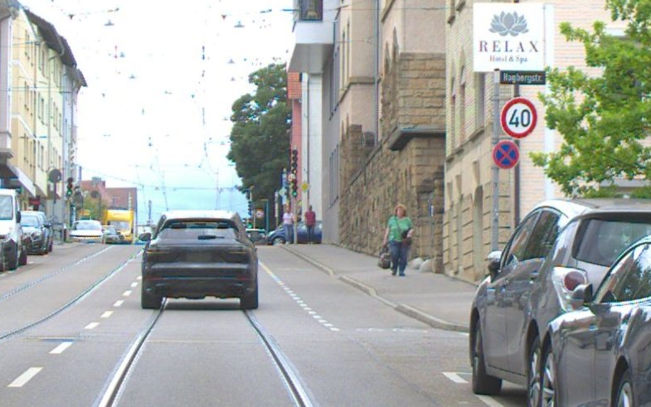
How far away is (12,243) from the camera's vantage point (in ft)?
239

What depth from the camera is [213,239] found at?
4739 centimetres

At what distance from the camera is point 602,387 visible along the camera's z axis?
17.1 meters

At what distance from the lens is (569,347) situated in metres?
18.2

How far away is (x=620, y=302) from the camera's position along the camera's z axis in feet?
56.5

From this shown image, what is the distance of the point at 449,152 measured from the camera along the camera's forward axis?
77.3 meters

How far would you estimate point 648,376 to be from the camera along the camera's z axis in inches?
608

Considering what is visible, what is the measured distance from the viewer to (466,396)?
22569 mm
